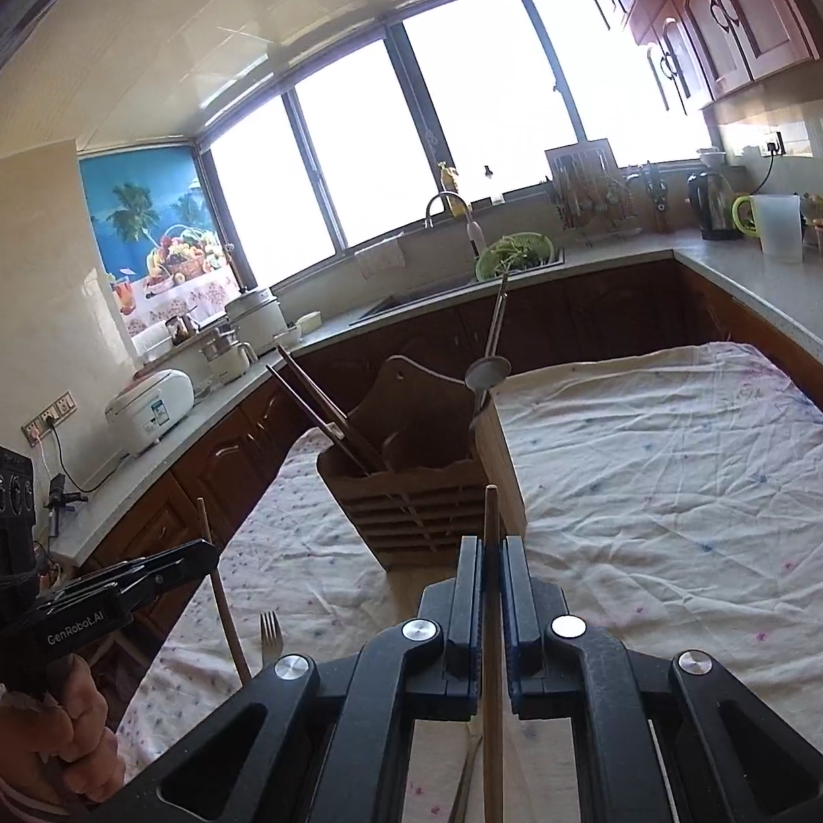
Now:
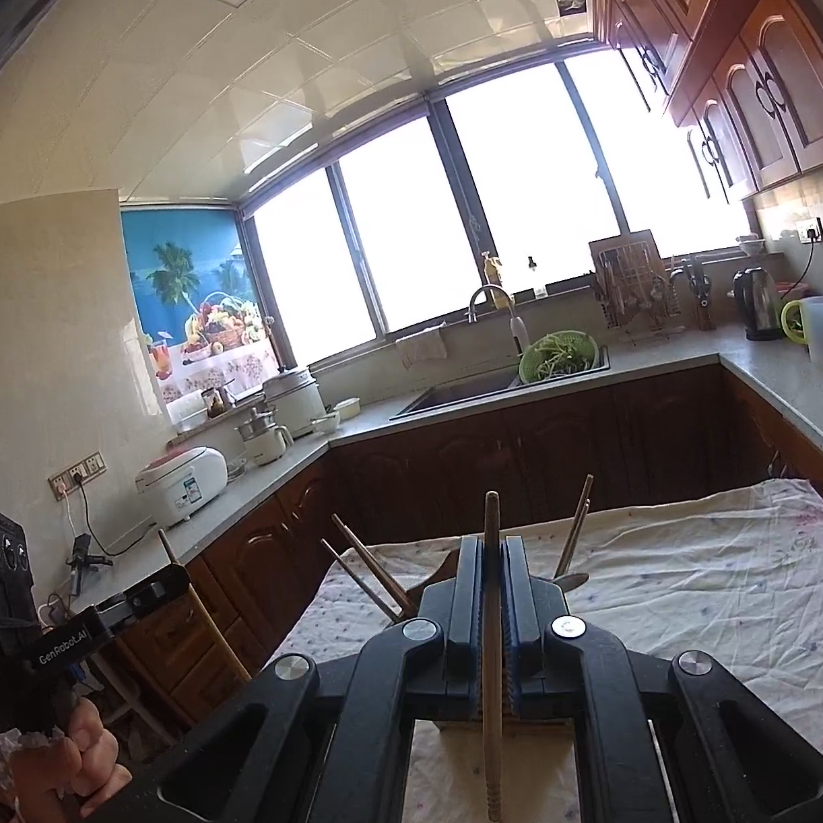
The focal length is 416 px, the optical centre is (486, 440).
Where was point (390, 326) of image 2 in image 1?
[349, 241]
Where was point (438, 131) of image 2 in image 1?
[394, 53]
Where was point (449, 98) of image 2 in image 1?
[406, 21]
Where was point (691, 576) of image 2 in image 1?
[634, 419]
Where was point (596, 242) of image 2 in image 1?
[552, 150]
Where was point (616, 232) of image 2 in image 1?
[573, 140]
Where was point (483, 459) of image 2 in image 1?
[441, 356]
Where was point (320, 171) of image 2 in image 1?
[276, 99]
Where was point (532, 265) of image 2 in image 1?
[488, 173]
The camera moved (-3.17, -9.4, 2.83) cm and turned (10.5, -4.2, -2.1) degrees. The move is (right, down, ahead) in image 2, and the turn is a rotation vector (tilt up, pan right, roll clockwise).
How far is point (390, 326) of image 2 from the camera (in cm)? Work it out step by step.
In image 1: (349, 241)
Lens distortion: too large to triangulate
Depth ≈ 213.1 cm
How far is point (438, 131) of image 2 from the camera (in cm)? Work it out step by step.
In image 1: (394, 53)
Lens distortion: too large to triangulate
Depth ≈ 164.7 cm
